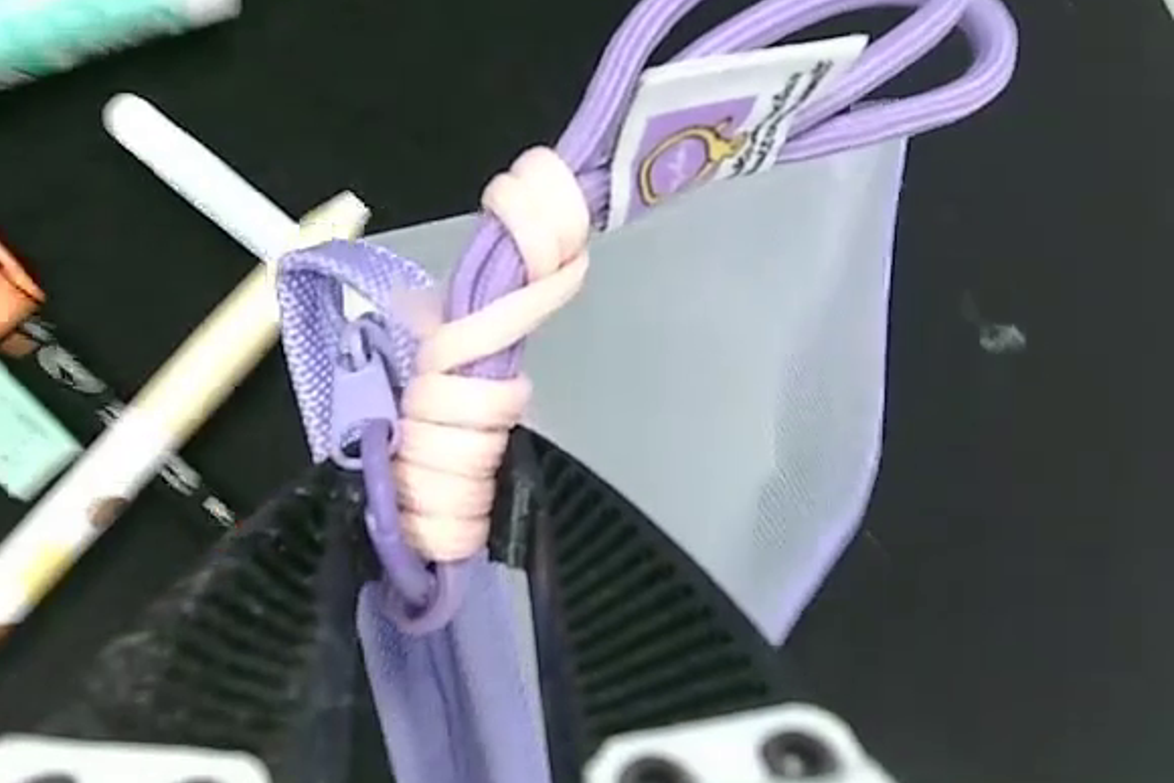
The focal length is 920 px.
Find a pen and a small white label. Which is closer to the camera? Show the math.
Pen: at (84, 504), depth: about 19.1 cm
Small white label: at (709, 120), depth: about 11.8 cm
Comparison: 11.8 < 19.1
Closer: small white label
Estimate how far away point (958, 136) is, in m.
0.327
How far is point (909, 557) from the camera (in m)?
0.314
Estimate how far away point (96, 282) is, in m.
0.212
